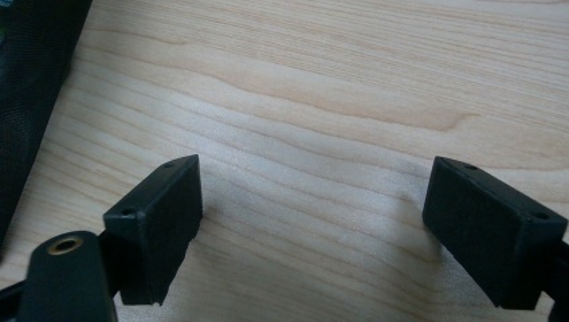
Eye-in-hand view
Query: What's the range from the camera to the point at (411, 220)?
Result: about 101 mm
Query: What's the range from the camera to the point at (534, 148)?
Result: about 114 mm
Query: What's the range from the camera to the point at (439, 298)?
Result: about 90 mm
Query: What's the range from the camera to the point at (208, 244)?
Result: about 98 mm
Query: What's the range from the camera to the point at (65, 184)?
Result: about 109 mm
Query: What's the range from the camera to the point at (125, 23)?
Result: about 151 mm
